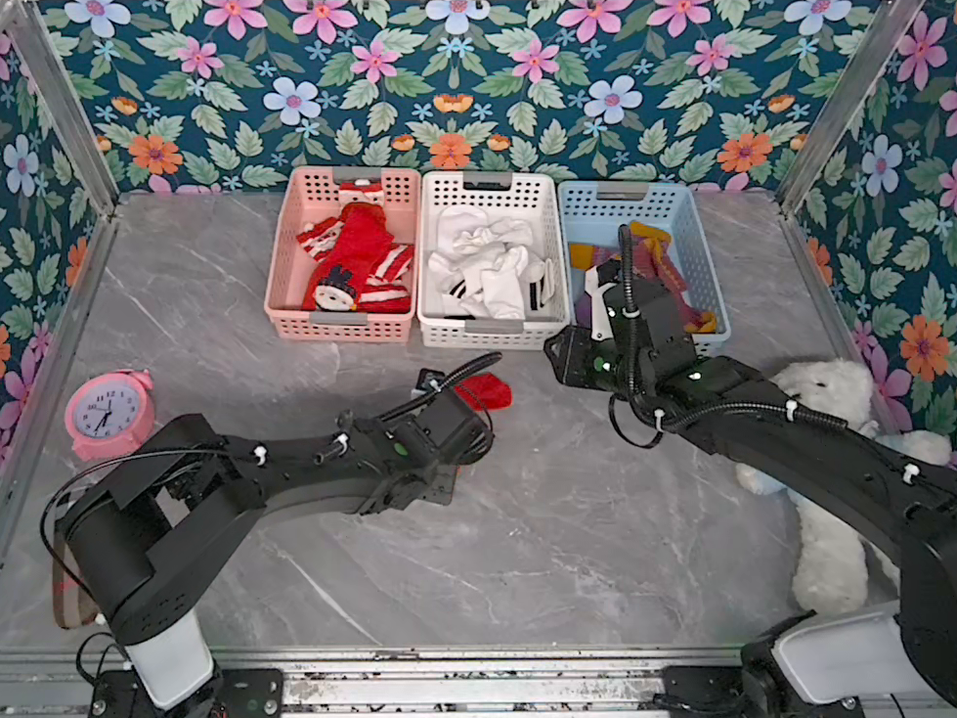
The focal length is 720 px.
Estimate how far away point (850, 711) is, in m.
0.745
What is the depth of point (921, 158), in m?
0.962
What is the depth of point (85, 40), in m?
1.034
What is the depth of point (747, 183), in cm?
125.0
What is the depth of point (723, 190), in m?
1.262
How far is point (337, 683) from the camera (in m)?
0.776
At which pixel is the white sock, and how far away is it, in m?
(486, 265), 1.051 m
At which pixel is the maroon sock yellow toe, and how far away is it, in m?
(650, 245), 1.072 m
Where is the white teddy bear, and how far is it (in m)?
(836, 562), 0.792 m
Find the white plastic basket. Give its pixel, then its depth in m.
(492, 248), 1.089 m
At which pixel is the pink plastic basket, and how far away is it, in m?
(343, 269), 1.060 m
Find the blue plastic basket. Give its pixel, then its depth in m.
(672, 247), 1.151 m
